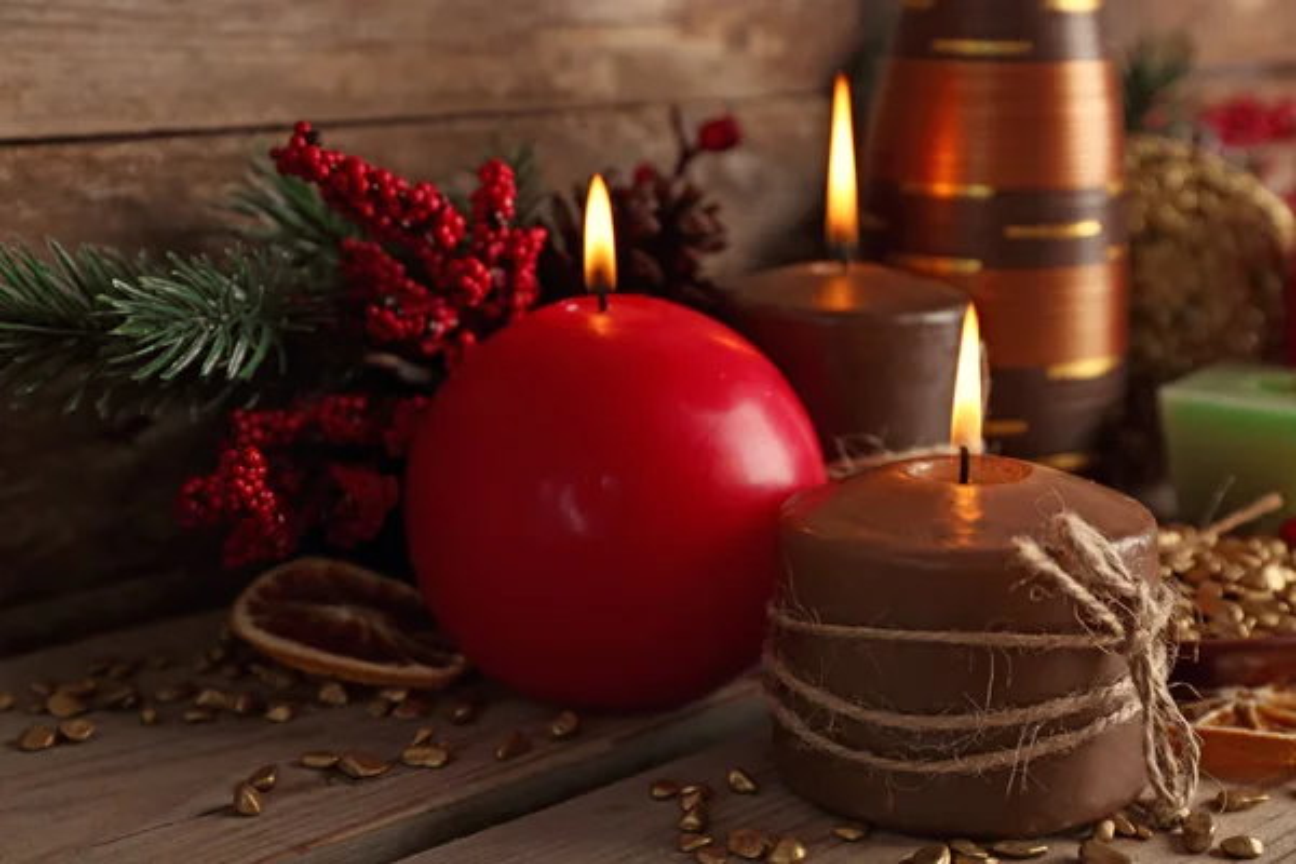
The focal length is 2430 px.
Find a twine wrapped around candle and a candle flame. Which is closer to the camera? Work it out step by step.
Twine wrapped around candle: pixel (1107, 629), depth ≈ 44.2 cm
Candle flame: pixel (841, 173), depth ≈ 55.6 cm
Comparison: 44.2 < 55.6
Answer: twine wrapped around candle
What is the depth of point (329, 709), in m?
0.51
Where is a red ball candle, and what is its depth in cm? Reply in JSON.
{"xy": [605, 500], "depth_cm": 47.5}
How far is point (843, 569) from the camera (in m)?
0.45
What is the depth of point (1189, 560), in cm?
51.5
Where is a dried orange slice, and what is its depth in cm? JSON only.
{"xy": [344, 625], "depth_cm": 52.7}
